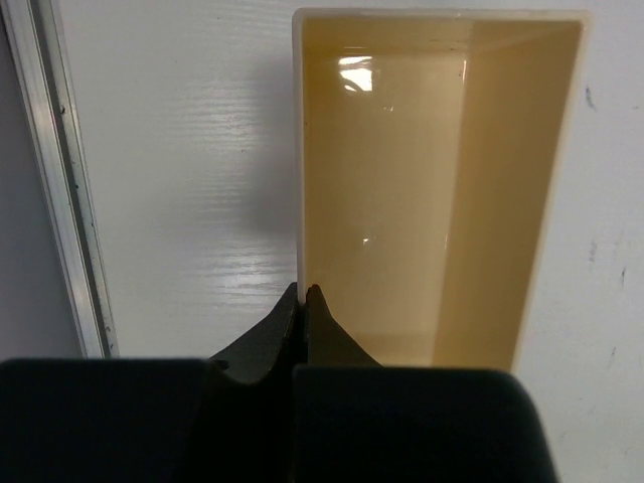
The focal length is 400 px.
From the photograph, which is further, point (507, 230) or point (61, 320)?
point (61, 320)

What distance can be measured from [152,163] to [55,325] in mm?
109

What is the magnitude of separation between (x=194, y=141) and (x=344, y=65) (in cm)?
7.6

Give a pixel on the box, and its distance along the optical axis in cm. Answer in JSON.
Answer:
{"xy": [403, 201], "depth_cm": 18.4}

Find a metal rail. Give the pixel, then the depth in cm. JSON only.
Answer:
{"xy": [61, 201], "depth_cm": 19.3}

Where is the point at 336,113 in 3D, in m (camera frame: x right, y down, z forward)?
(0.007, -0.056, 0.168)

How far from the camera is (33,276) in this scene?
20.1 cm

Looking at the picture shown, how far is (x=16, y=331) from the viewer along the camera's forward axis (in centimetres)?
20.2

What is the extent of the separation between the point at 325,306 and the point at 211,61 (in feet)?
0.403

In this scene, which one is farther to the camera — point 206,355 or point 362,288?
point 206,355

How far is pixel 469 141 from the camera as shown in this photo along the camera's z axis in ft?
0.543

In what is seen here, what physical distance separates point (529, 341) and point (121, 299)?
0.783 ft

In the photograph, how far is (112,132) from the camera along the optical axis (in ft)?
0.581

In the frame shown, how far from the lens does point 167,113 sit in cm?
17.7

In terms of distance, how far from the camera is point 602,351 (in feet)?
0.817

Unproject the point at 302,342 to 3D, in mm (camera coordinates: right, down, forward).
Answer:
(-4, 22, 90)

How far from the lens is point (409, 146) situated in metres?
0.175

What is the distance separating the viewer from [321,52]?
0.154 meters

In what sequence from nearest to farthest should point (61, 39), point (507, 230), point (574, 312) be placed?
point (507, 230), point (61, 39), point (574, 312)
